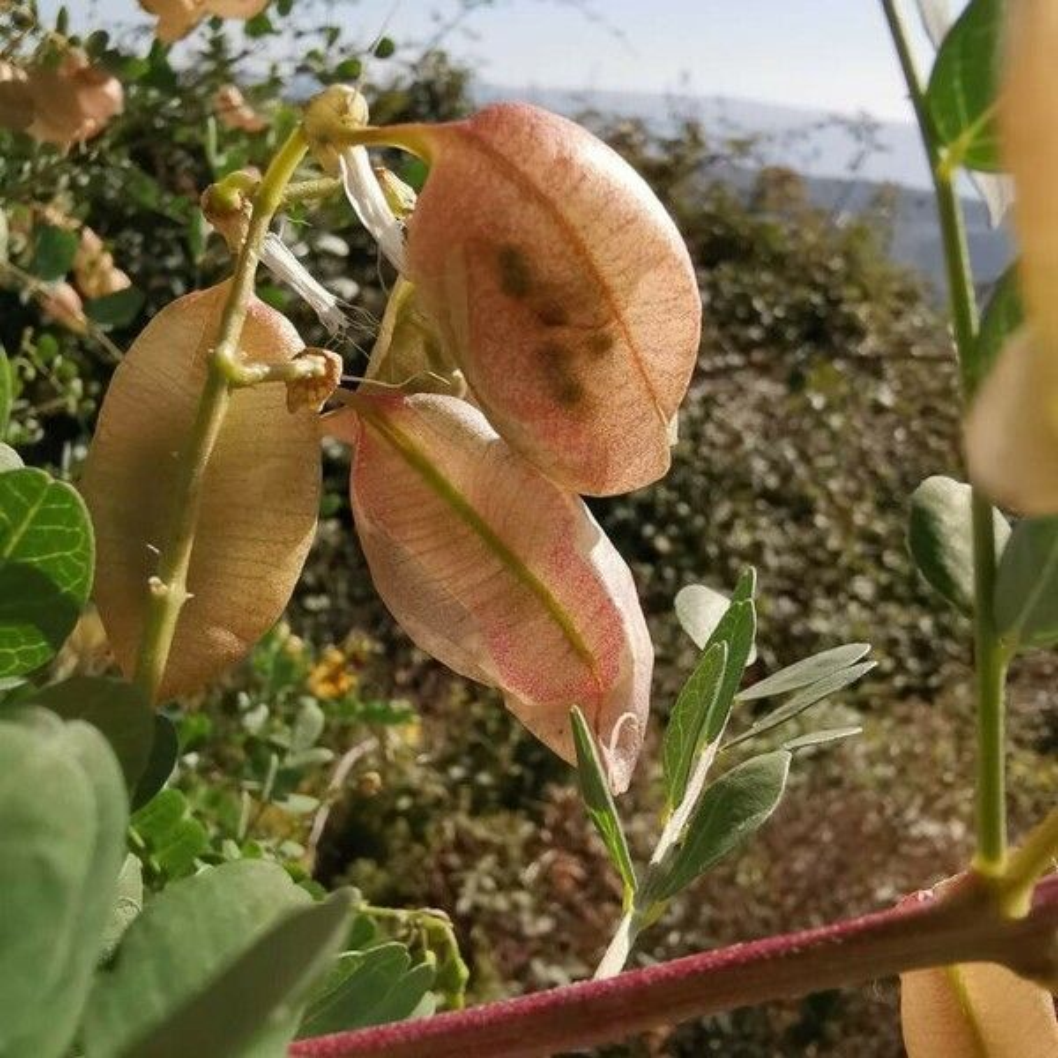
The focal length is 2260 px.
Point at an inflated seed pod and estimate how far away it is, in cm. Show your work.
Location: (230, 489)
Edge pixels: (191, 690), (212, 288)
Apparent span = √((212 - 191)² + (690 - 288)²) = 403 px
True span ≈ 5.0 cm
Distance from the camera = focal length · true span / apparent span = 2260 · 5.0 / 403 = 28.0 cm
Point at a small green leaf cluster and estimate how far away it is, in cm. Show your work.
Location: (706, 743)
Edge pixels: (600, 972), (755, 573)
Apparent span = √((755 - 600)² + (972 - 573)²) = 428 px
True span ≈ 5.6 cm
Distance from the camera = focal length · true span / apparent span = 2260 · 5.6 / 428 = 29.6 cm
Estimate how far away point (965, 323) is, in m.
0.240
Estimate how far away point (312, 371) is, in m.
0.273
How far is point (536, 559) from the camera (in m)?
0.279
